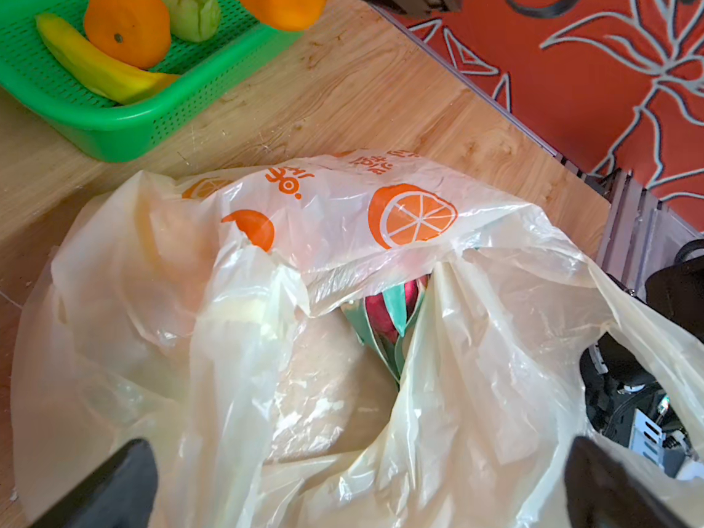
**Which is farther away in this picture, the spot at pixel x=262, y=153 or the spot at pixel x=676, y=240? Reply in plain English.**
The spot at pixel x=676, y=240 is further.

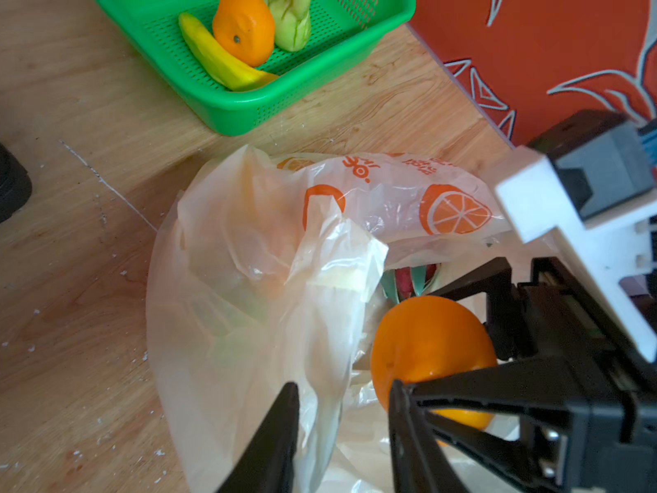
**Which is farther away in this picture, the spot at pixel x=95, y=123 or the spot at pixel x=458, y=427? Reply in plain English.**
The spot at pixel x=95, y=123 is further.

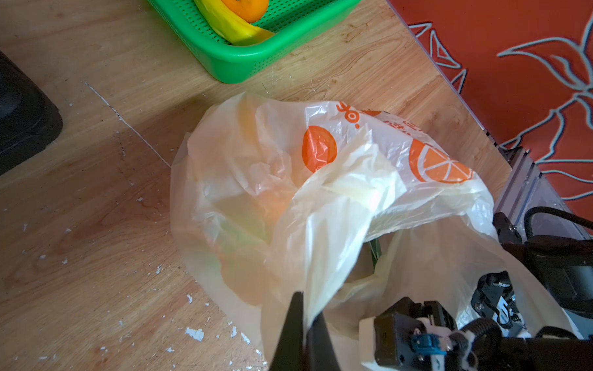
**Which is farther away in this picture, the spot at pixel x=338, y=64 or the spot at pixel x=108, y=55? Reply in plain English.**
The spot at pixel x=338, y=64 is further.

